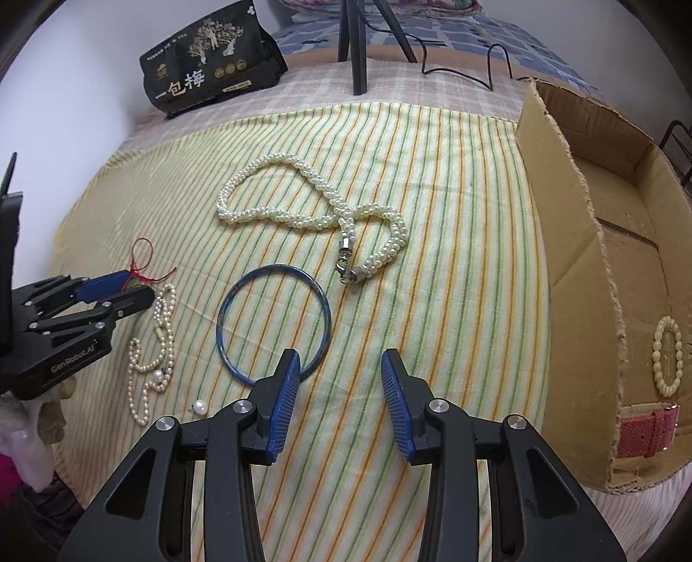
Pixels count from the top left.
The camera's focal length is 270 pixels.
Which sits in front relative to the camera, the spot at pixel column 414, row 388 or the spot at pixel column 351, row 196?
The spot at pixel column 414, row 388
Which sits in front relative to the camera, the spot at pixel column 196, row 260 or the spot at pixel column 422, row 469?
The spot at pixel column 422, row 469
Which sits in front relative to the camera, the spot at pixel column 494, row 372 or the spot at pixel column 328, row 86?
The spot at pixel column 494, row 372
